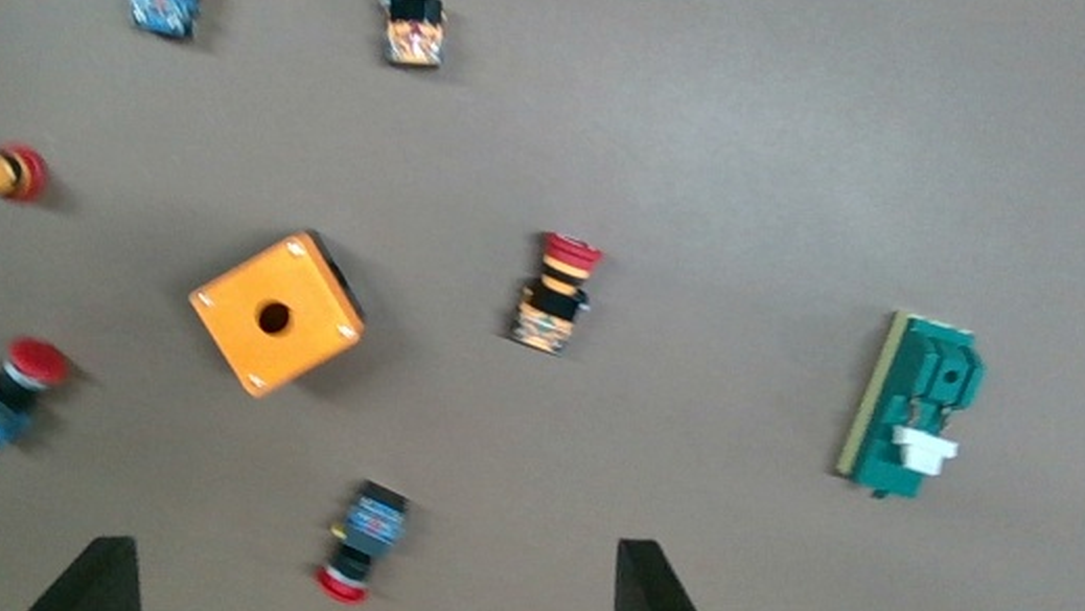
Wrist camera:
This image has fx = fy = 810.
Physically, the dark-green load switch at column 929, row 367 is about 12 centimetres in length.
